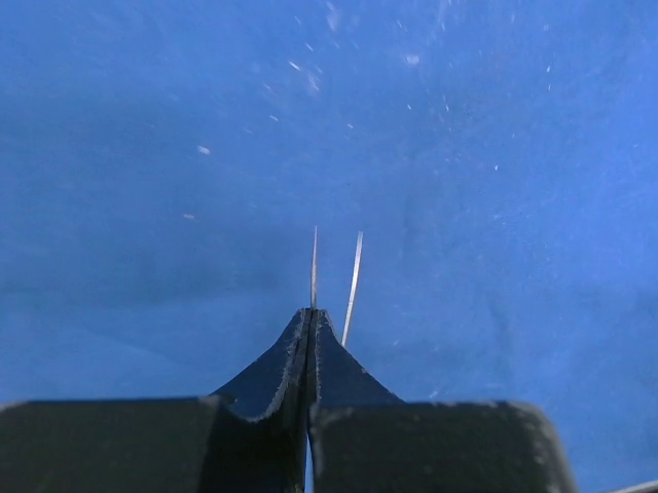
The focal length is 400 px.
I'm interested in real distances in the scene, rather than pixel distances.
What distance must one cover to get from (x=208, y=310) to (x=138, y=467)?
17.5cm

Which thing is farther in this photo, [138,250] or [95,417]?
[138,250]

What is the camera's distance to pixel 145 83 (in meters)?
0.159

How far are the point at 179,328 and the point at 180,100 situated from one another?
10.7 cm

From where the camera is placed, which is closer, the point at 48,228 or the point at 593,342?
the point at 48,228

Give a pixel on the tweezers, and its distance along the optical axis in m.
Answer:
[355,271], 0.206 m

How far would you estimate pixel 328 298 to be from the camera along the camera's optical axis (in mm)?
209

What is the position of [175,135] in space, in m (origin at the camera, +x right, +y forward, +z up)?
(-0.067, 0.167, 0.048)

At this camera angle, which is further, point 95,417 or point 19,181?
point 19,181

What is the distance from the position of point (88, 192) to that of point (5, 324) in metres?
0.075

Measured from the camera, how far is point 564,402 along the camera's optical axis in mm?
282

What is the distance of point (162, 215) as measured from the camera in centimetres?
17.8

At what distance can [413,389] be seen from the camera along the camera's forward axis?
9.59 inches

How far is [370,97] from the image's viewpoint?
0.591 feet

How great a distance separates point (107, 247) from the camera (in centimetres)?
17.9

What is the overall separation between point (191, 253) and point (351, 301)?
3.27 inches

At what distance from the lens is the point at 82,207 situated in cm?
17.1

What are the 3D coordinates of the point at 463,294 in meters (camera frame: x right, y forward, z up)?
(0.072, 0.226, -0.025)
